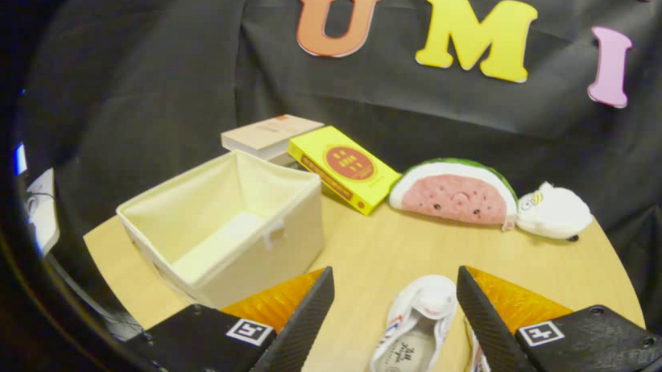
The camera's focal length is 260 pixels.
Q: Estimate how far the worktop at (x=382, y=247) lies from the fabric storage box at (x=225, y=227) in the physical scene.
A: roughly 297 mm
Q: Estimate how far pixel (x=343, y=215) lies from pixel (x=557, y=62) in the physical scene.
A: roughly 764 mm
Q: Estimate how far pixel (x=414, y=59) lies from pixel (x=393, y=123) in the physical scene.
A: roughly 243 mm
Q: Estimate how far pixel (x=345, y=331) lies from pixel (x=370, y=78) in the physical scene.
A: roughly 774 mm
